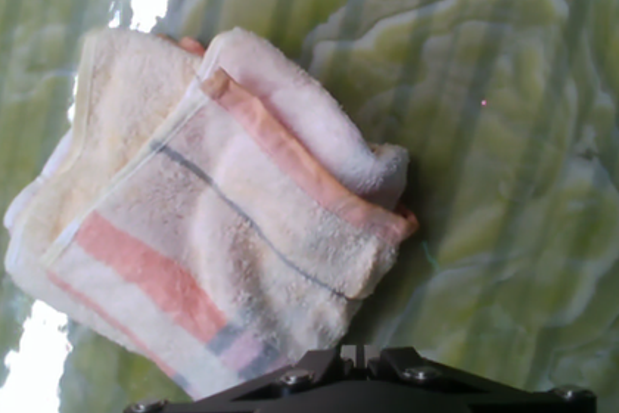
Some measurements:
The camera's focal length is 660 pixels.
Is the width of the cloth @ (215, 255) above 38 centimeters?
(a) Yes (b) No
(b) No
